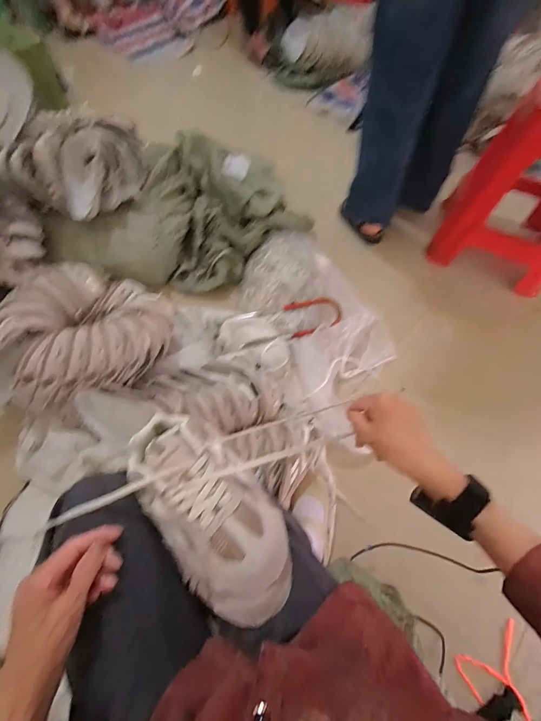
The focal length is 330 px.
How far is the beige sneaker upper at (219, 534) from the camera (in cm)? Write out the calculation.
Opposite edges: (144, 427), (280, 609)
Actual size ≈ 27.8 cm
Size in the image = sqrt((280 - 144)^2 + (609 - 427)^2) = 227 px
Distance from the camera = focal length * actual size / size in the image = 330 * 27.8 / 227 = 40.4 cm
